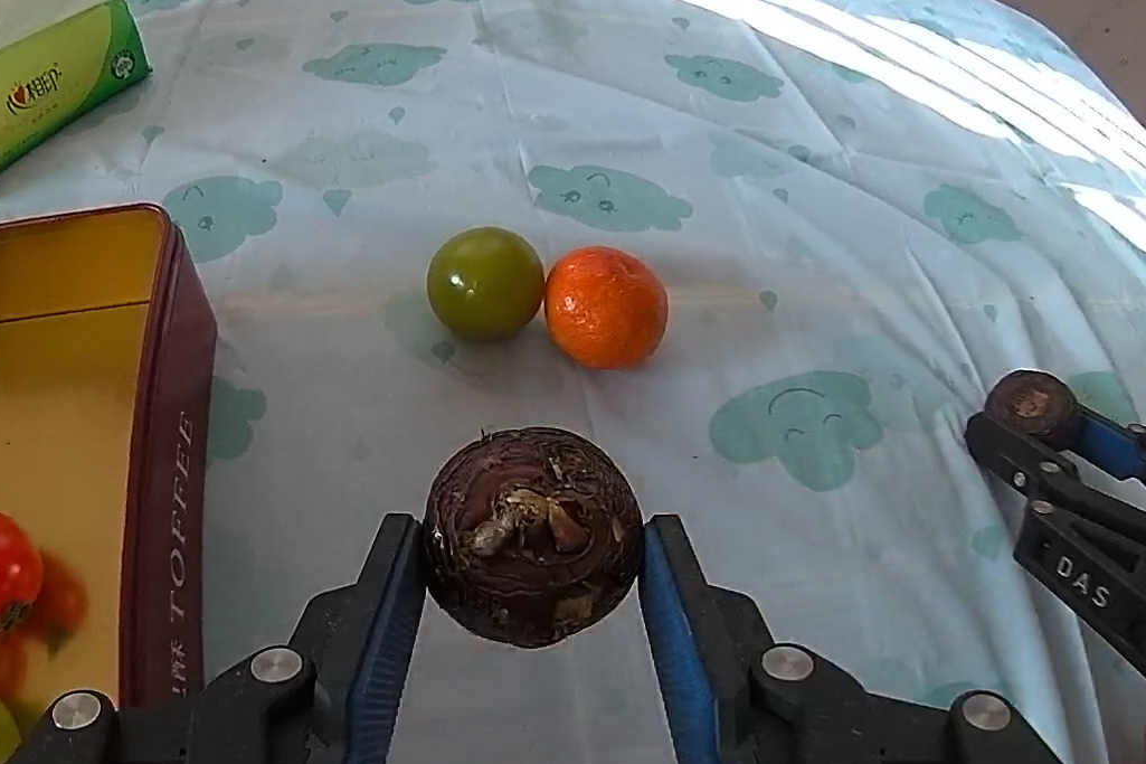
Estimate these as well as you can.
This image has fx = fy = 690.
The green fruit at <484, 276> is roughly 3.6 centimeters across.
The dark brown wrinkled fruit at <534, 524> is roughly 3.6 centimeters across.
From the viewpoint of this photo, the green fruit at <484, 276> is 20.7 centimeters away.
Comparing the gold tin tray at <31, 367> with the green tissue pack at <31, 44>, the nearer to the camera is the gold tin tray.
